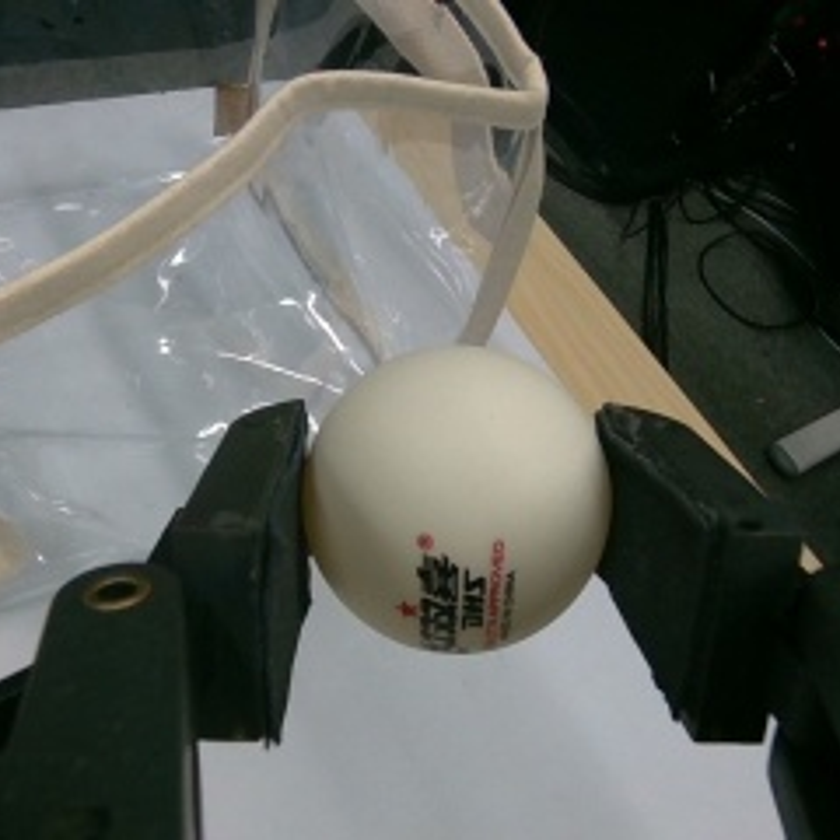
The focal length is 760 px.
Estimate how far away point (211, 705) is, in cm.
7.5
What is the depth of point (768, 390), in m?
1.436
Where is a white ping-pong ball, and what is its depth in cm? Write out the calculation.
Position in the image: (456, 470)
Endpoints: (306, 498), (607, 498)
Span in pixels = 607 - 306 = 301 px
True span: about 3.5 cm
Distance = focal length * true span / span in pixels = 760 * 3.5 / 301 = 8.8 cm
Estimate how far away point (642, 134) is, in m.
1.557
